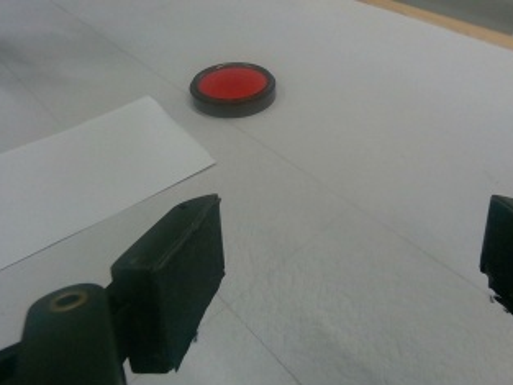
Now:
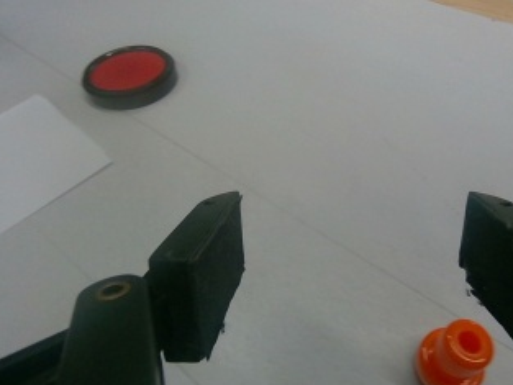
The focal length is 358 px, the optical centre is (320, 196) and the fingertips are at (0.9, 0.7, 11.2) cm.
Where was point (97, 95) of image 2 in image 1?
[203, 102]
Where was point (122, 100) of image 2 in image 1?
[225, 109]
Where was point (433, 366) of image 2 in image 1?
out of view
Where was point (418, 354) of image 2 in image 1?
out of view
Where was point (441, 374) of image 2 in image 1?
out of view
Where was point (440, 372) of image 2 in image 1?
out of view
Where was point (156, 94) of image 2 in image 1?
[257, 107]
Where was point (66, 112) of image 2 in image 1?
[173, 114]
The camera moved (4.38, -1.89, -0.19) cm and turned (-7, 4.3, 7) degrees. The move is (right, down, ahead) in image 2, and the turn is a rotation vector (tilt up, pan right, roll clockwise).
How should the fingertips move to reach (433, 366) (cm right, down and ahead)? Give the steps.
Same point in image 1: out of view, so can't triangulate
Depth ≈ 13.9 cm
Right of the camera = (x - centre x) × depth / focal length = (433 - 320) × 13.9 / 358 = 4.4 cm
Down from the camera = (y - centre y) × depth / focal length = (366 - 196) × 13.9 / 358 = 6.6 cm
From the fingertips = (right, down, depth) - fingertips = (4.4, 6.6, 13.9) - (0.9, 0.7, 11.2) = (3.5, 5.9, 2.7) cm
Between the fingers? no
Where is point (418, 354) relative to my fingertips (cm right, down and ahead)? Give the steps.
Same point in image 1: out of view, so can't triangulate
Depth ≈ 14.7 cm
Right of the camera = (x - centre x) × depth / focal length = (418 - 320) × 14.7 / 358 = 4.0 cm
Down from the camera = (y - centre y) × depth / focal length = (354 - 196) × 14.7 / 358 = 6.5 cm
From the fingertips = (right, down, depth) - fingertips = (4.0, 6.5, 14.7) - (0.9, 0.7, 11.2) = (3.1, 5.8, 3.5) cm
Between the fingers? no
